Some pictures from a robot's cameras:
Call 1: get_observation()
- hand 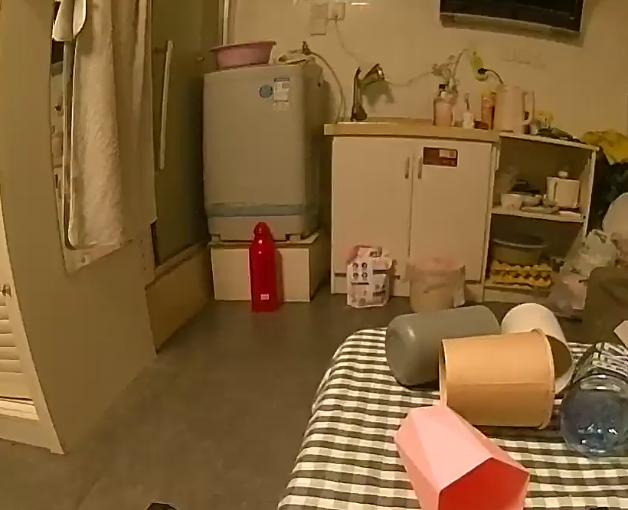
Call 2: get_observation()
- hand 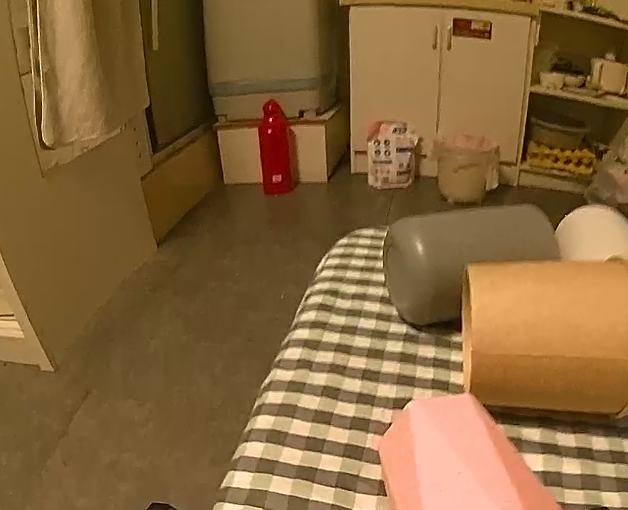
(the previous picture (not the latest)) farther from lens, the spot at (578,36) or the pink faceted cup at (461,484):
spot at (578,36)
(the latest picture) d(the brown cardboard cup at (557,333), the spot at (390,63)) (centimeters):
180
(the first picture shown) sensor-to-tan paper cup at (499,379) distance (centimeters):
33
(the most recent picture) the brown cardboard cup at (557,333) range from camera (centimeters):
19
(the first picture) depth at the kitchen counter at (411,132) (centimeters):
200
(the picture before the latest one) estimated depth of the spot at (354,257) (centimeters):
207
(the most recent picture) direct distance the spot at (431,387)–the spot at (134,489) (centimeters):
75
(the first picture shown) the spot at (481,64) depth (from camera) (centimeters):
222
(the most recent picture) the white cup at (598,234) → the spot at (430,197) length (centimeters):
157
